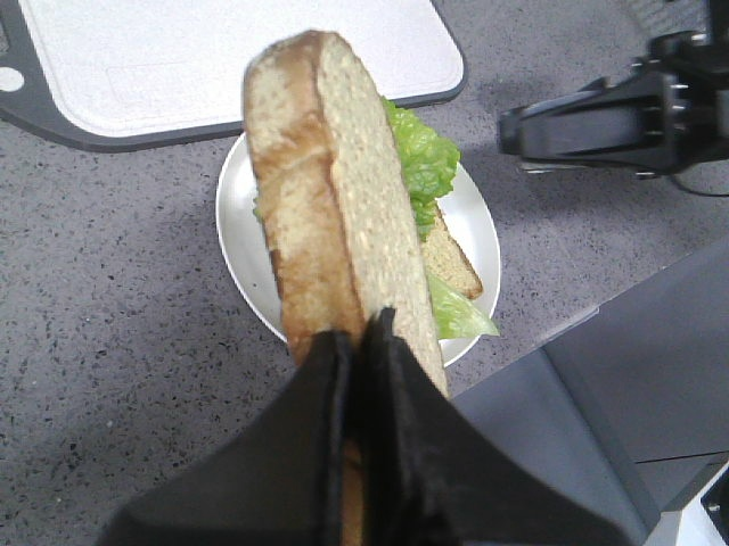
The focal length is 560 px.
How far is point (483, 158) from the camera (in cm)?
42.9
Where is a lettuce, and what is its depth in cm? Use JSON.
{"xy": [428, 156], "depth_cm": 33.6}
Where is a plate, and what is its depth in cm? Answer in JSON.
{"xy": [467, 215], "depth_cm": 38.1}
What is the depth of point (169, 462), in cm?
25.6
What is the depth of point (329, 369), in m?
0.101
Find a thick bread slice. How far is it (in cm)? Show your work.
Location: (343, 241)
Edge pixels: (298, 35), (362, 335)
Apparent span = sqrt((362 - 298)**2 + (335 - 35)**2) = 307 px
Real span ~ 6.8 cm
Depth = focal length * real span / apparent span = 560 * 6.8 / 307 = 12.4 cm
